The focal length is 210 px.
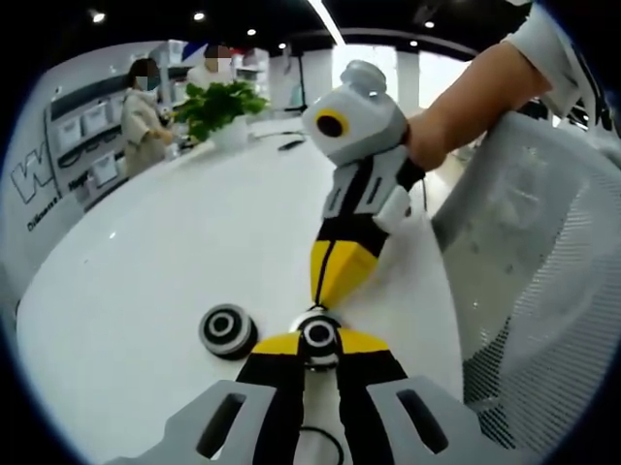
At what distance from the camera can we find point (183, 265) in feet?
0.67

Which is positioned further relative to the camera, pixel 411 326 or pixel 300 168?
pixel 300 168

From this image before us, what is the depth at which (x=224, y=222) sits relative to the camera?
0.27 metres

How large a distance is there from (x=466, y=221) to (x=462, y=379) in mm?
186

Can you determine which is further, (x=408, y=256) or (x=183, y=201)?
(x=183, y=201)

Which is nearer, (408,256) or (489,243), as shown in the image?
(408,256)

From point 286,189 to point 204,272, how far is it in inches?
7.97

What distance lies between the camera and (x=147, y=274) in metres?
0.19

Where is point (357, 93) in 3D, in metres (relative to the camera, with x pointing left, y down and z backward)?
(-0.031, -0.110, -0.125)

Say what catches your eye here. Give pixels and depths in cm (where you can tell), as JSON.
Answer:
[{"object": "wheel", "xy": [319, 334], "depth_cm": 12.7}, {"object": "thin black ring", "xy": [320, 443]}]

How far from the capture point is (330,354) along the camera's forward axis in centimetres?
11.5

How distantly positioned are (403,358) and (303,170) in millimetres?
379

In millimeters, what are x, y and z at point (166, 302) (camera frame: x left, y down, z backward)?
(152, 66, -162)

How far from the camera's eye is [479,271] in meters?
1.17

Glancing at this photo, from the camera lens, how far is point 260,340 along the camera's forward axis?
0.14 m

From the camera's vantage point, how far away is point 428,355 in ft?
0.38

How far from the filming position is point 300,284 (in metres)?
0.18

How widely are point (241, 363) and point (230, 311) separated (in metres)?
0.04
